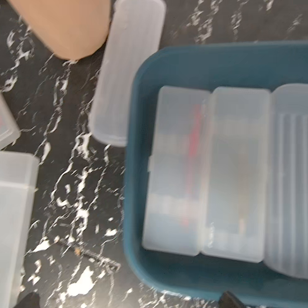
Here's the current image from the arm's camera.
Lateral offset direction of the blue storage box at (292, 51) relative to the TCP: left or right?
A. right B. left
A. right
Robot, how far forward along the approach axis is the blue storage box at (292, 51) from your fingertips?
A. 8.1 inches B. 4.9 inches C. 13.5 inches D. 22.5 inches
A. 8.1 inches
